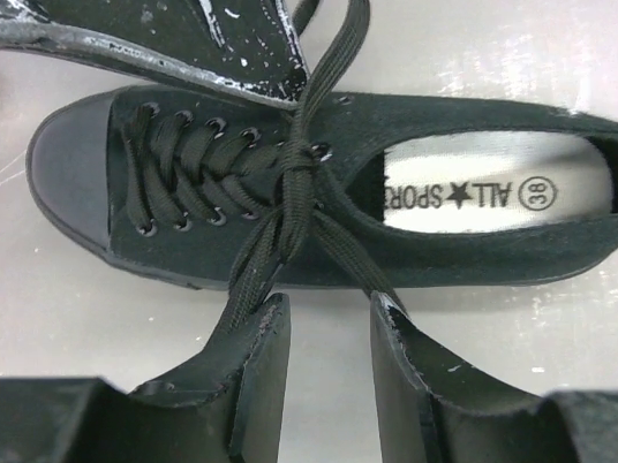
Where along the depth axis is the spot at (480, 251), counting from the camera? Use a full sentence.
The spot at (480, 251) is at a depth of 13.9 cm.
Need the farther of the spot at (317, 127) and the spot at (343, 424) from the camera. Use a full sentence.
Measured from the camera, the farther of the spot at (317, 127) and the spot at (343, 424) is the spot at (343, 424).
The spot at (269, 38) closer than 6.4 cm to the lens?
no
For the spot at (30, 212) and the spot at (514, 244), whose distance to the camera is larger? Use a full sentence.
Depth comparison of the spot at (30, 212) and the spot at (514, 244): the farther is the spot at (30, 212).
